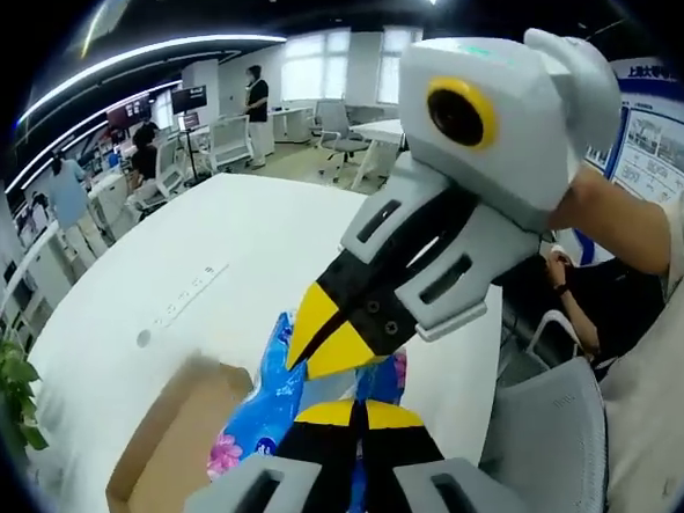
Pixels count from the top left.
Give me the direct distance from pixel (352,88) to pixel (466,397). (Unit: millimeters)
4621 mm
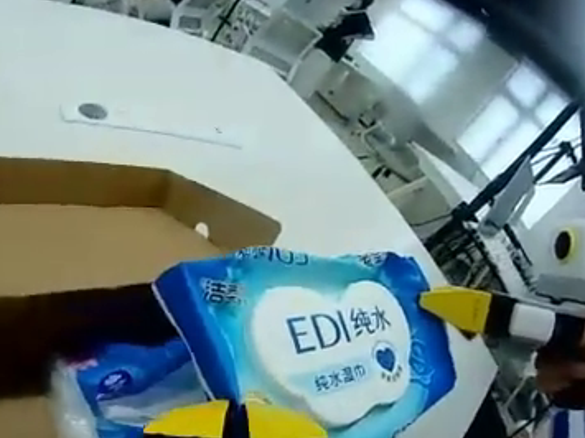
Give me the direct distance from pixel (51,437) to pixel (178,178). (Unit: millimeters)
248 mm
